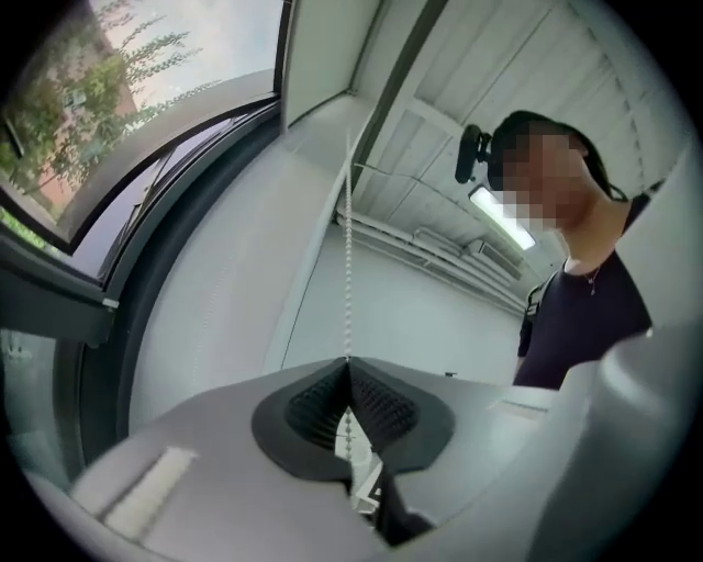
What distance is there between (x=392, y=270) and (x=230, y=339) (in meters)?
2.28

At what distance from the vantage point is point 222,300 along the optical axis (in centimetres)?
23.2

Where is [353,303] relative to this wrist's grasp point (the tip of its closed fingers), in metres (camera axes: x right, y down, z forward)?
(0.067, 0.251, 1.877)

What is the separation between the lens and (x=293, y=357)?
158.9 centimetres

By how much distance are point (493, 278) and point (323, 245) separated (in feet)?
9.44

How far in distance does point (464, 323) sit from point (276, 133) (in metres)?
3.28

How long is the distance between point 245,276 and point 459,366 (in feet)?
10.16

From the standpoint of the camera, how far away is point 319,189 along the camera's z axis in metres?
0.36

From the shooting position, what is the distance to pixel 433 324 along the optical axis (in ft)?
7.40

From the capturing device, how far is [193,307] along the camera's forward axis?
0.21 metres

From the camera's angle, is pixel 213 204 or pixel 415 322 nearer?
pixel 213 204

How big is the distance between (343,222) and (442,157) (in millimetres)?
1282

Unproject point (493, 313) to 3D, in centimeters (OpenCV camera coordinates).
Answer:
(313.6, 75.0, 283.2)

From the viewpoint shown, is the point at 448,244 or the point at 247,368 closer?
the point at 247,368

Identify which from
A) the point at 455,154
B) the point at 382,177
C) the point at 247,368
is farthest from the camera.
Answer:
the point at 382,177

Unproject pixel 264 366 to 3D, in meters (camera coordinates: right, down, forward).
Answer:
(-0.126, 0.134, 0.221)

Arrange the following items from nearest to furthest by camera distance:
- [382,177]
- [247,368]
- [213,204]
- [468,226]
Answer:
[247,368] → [213,204] → [382,177] → [468,226]

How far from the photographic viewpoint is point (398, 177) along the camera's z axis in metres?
1.61

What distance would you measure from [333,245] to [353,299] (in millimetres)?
751

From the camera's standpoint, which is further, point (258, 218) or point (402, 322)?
point (402, 322)

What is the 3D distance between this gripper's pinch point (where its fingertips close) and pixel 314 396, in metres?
0.04

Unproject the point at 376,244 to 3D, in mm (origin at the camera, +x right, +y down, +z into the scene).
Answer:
(411, -482, 2283)

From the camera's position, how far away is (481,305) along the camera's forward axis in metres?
2.74

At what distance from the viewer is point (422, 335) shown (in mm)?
2143

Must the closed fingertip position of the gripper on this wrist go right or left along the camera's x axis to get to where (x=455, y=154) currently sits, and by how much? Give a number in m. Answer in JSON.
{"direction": "right", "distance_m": 1.023}

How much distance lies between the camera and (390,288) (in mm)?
2217

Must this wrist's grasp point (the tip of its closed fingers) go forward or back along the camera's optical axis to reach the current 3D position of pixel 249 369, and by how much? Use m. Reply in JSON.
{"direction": "forward", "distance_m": 0.102}
